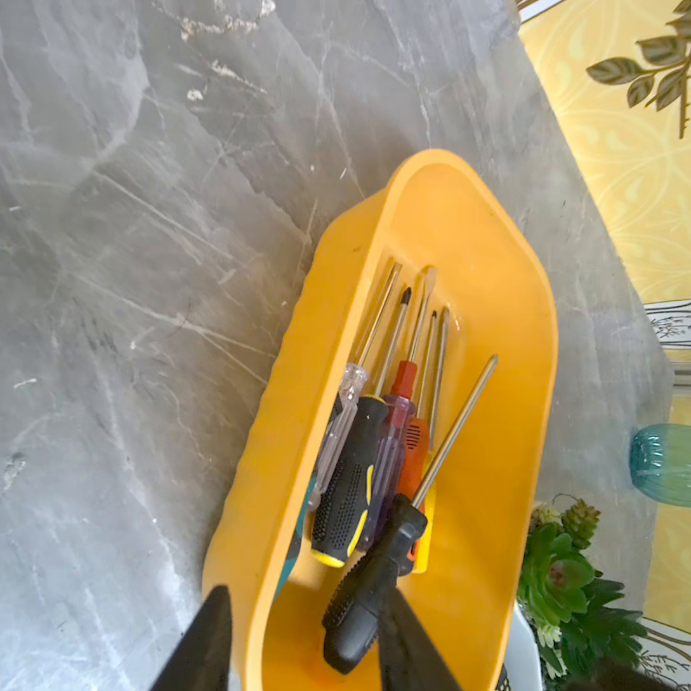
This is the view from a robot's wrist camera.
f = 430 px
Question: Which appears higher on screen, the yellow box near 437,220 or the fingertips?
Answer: The yellow box near 437,220.

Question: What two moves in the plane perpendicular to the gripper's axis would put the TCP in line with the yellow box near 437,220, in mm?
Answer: Right: 79 mm; up: 50 mm.

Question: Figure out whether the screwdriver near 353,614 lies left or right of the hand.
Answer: Right.

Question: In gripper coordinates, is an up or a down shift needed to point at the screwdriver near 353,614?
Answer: Down.

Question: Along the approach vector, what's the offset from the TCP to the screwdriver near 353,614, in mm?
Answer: Roughly 77 mm.

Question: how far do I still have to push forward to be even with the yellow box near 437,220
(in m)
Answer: Roughly 0.191 m.

